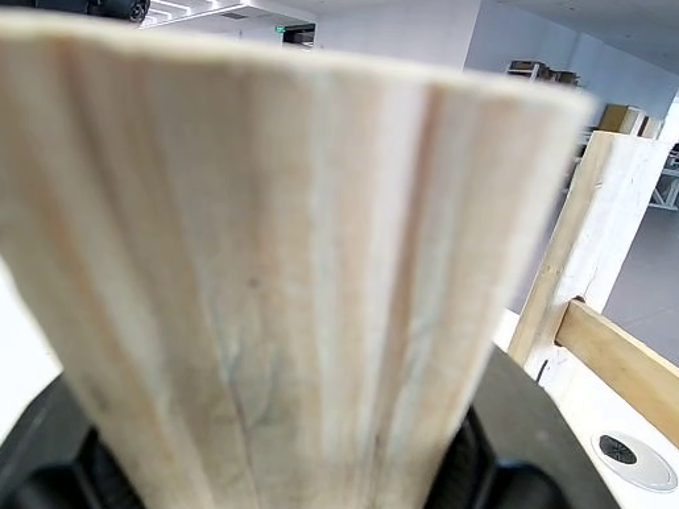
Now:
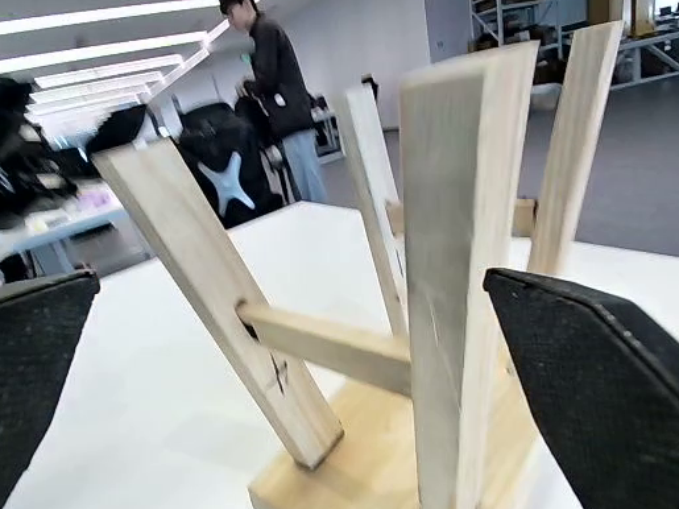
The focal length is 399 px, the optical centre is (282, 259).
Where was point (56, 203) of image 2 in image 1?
moved
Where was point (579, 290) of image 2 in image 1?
on the gripper
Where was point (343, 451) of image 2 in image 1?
out of view
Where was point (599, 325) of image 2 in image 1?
on the gripper
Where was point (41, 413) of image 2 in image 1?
on the gripper
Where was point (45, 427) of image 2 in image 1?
on the gripper
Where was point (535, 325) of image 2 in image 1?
on the gripper
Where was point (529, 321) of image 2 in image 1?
on the gripper
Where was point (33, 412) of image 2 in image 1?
on the gripper
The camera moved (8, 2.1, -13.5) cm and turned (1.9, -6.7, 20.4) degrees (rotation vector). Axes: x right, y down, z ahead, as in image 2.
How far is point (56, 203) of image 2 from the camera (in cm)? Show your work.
Match in image 1: it moved, so can't triangulate
Estimated depth: about 32.3 cm
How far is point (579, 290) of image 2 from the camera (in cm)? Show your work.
Match in image 1: it moves with the camera, so can't triangulate
Estimated depth: about 7.5 cm
